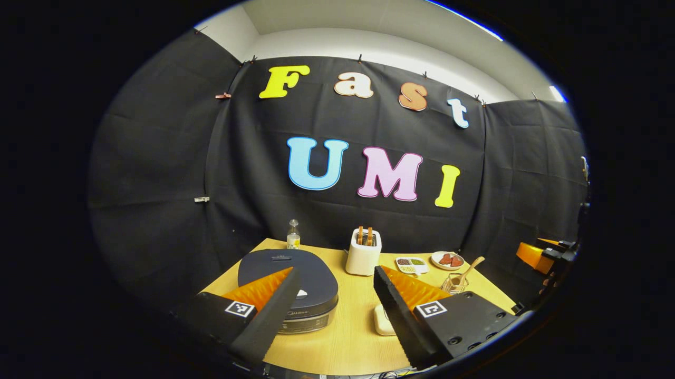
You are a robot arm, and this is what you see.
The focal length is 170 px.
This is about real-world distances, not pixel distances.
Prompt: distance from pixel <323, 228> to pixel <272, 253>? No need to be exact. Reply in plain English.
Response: About 50 cm, straight-line.

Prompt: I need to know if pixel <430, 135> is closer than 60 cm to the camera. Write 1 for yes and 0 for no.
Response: 0

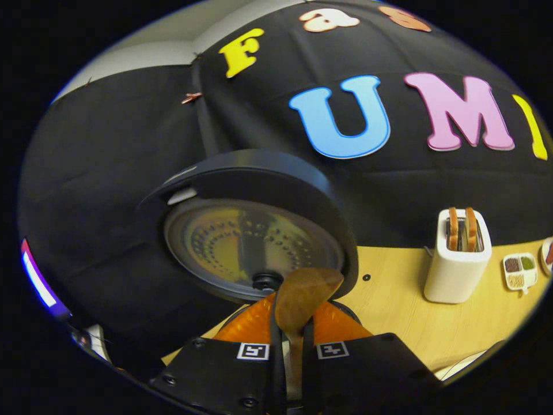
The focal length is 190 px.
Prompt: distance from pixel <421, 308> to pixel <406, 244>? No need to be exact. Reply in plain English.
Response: About 43 cm, straight-line.

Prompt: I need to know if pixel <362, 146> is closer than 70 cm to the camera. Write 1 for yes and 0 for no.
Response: 1

